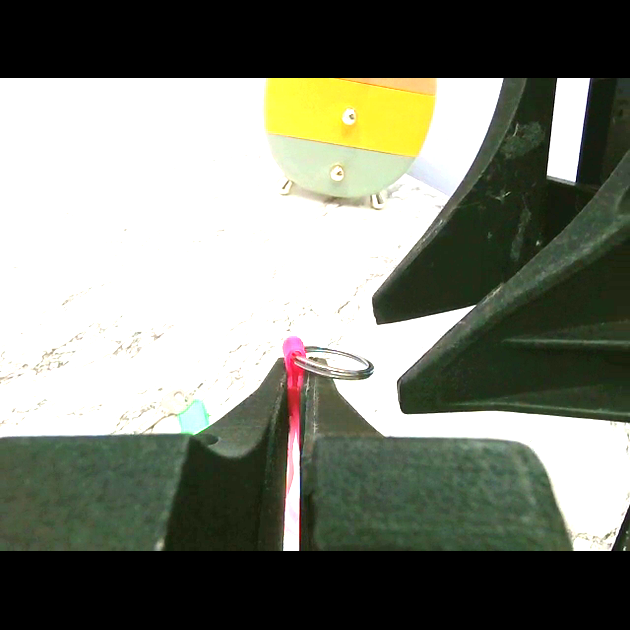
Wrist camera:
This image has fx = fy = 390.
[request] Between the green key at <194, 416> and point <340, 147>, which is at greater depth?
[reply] point <340, 147>
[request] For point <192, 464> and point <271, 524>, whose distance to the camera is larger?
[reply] point <271, 524>
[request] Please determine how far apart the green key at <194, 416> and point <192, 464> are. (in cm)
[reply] 29.1
